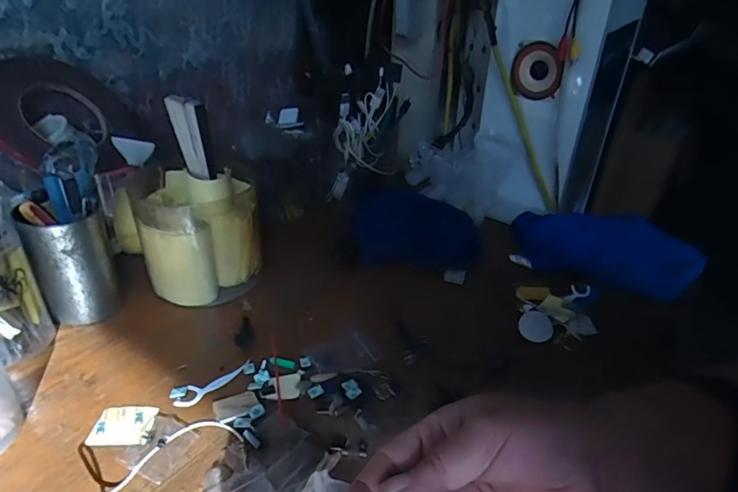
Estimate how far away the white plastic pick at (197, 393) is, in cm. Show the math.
Opposite edges: (169, 396), (251, 365)
Real span ≈ 8.0 cm
Span in pixels = sqrt((251 - 169)^2 + (396 - 365)^2) = 88 px
Focal length ≈ 480 px
Depth = focal length * real span / span in pixels = 480 * 8.0 / 88 = 43.6 cm
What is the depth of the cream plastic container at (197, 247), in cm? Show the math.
Opposite edges: (183, 169), (183, 307)
Real span ≈ 15.3 cm
Span in pixels = 307 - 169 = 138 px
Depth = focal length * real span / span in pixels = 480 * 15.3 / 138 = 53.2 cm
